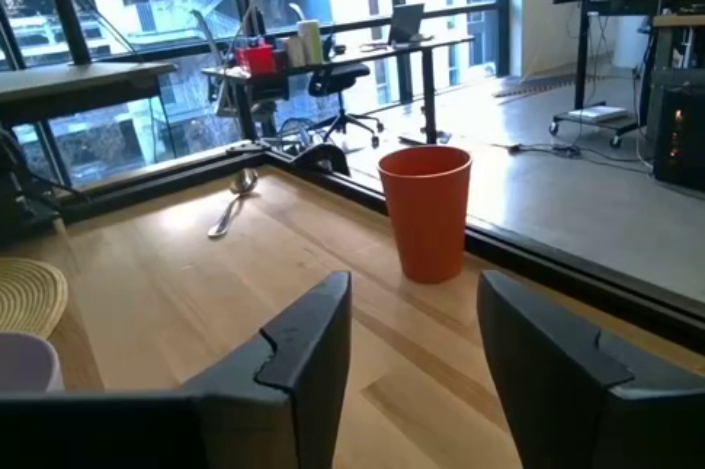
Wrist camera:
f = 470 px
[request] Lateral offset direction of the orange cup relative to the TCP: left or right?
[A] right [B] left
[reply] [A]
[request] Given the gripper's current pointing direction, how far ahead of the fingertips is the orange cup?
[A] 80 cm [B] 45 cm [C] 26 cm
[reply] [C]
